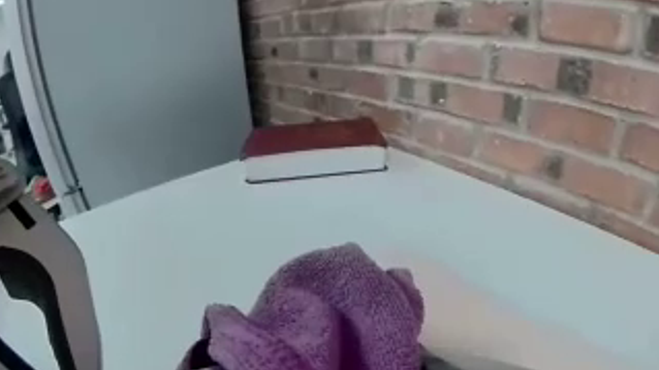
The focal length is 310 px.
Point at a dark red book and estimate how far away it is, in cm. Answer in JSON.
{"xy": [308, 149], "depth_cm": 46.3}
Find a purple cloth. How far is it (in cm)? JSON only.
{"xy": [323, 354], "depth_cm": 8.1}
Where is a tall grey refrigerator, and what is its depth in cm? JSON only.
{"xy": [151, 116], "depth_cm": 69.2}
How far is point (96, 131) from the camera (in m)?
0.604
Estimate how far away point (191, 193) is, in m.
0.443
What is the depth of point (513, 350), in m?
0.213
